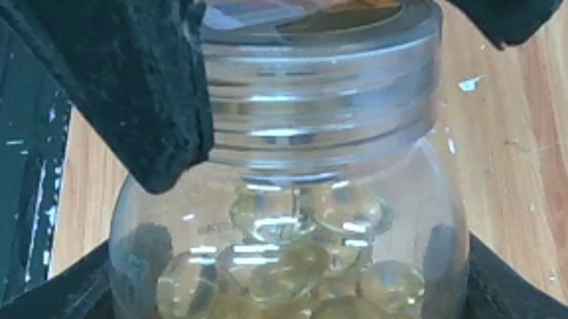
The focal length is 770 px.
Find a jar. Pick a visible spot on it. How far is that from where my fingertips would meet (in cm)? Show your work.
Where the fingertips would meet: pixel (300, 239), depth ≈ 14.9 cm
Jar: pixel (292, 282), depth ≈ 8.5 cm
Ahead = object depth - fingertip depth = 8.5 - 14.9 = -6.4 cm
Right of the fingertips ≈ 0.2 cm
Down from the fingertips ≈ -0.4 cm
Distance = √(ahead² + right² + down²) = √((-6.4)² + 0.2² + (-0.4)²) = 6.4 cm
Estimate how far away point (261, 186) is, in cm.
8.4
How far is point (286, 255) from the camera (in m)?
0.085
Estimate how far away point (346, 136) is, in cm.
8.3
